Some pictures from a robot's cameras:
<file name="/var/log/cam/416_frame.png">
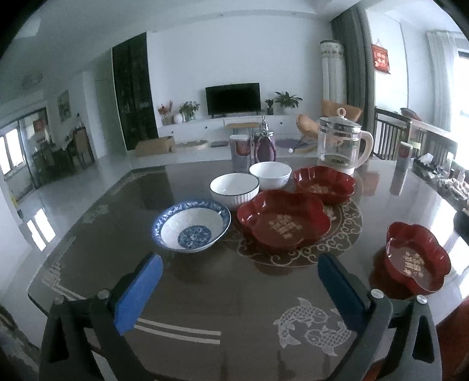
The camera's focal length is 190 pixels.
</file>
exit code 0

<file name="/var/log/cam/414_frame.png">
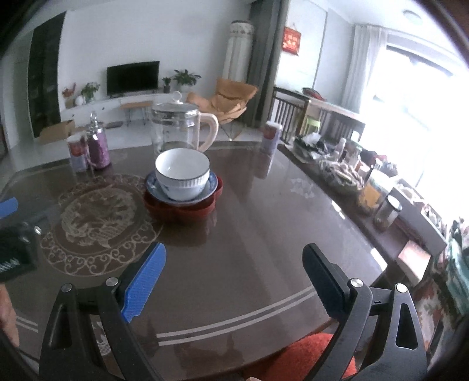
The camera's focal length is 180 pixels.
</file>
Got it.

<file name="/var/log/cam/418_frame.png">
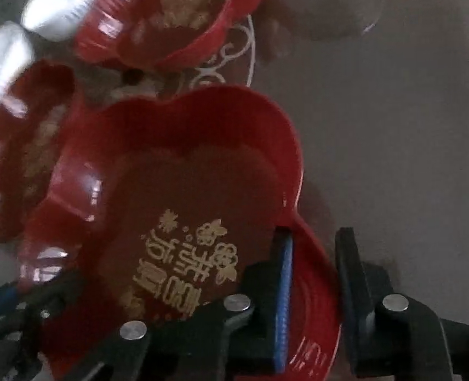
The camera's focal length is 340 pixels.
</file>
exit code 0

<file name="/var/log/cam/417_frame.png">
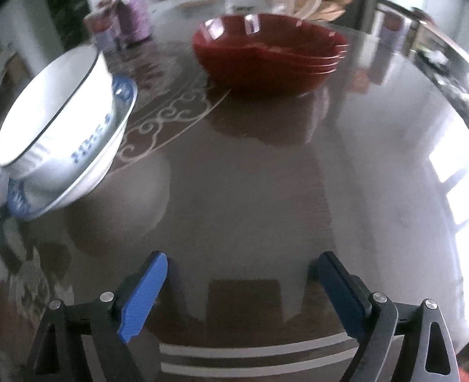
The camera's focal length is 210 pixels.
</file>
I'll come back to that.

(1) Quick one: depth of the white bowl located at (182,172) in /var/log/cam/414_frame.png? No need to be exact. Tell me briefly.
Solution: It's 0.36 m away.
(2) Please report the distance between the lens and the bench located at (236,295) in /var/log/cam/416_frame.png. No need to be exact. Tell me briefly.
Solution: About 0.25 m from the camera.
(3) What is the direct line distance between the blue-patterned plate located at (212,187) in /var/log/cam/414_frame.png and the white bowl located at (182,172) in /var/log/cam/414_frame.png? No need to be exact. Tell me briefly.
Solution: roughly 0.07 m
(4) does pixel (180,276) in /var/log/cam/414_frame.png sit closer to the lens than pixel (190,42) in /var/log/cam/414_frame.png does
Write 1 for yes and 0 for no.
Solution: 1
